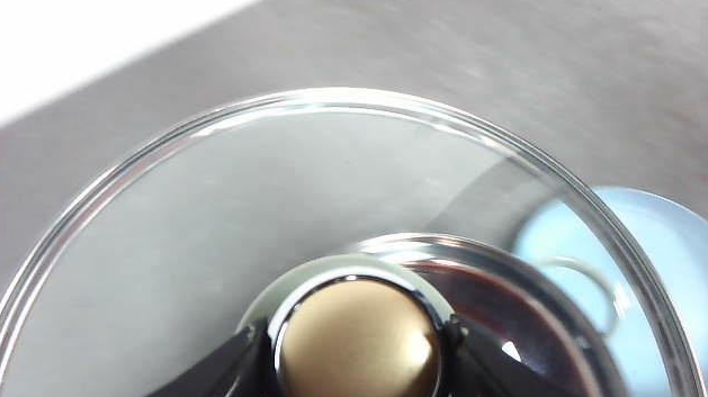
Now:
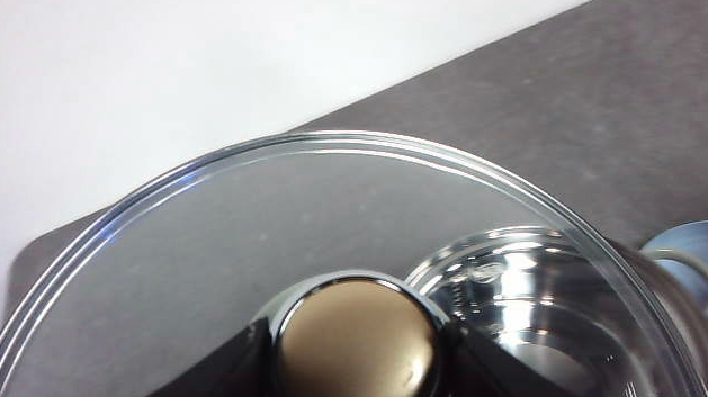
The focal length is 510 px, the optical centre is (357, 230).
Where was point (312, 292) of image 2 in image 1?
moved
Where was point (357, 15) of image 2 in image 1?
out of view
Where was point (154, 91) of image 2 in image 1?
out of view
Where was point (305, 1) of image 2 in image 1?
out of view
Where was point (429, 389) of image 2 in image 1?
moved
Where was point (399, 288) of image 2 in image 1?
moved
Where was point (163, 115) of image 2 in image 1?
out of view
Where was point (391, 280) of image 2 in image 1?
moved
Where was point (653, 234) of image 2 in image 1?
[535, 202]
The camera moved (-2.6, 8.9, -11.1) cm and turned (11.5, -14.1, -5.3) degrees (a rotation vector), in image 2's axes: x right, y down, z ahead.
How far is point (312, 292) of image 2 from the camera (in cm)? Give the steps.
Same point in image 1: it moved, so can't triangulate
Depth by eye ≈ 11.6 cm
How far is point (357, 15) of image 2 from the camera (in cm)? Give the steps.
Same point in image 1: out of view, so can't triangulate
Depth by eye ≈ 75.8 cm
